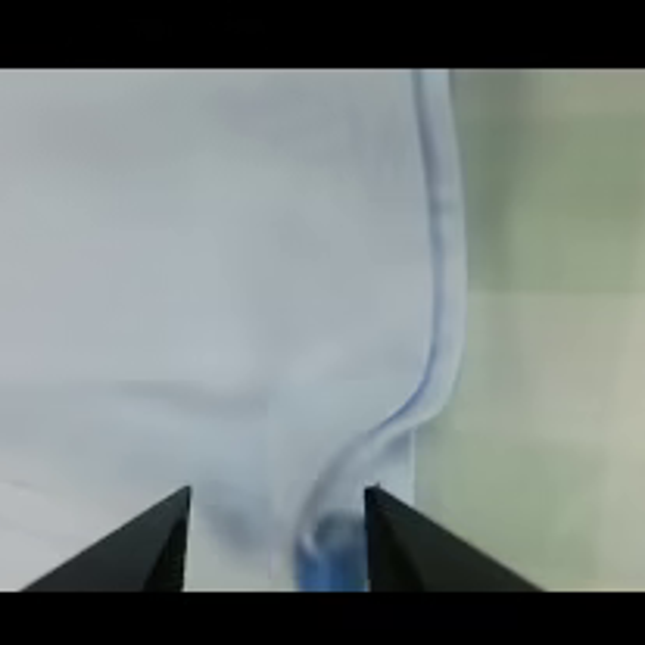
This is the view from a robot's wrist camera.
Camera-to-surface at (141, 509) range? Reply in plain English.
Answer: I'd estimate 28.4 cm.
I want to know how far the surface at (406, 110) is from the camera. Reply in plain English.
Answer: Looks like 18.6 cm.
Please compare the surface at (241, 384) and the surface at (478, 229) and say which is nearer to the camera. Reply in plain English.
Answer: Should be the surface at (478, 229).
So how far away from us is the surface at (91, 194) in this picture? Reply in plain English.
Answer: Maybe 23.5 cm.
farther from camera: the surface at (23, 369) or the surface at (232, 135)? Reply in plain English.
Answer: The surface at (23, 369) is more distant.
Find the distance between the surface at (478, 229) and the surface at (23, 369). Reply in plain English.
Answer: Straight line: 18.9 cm.
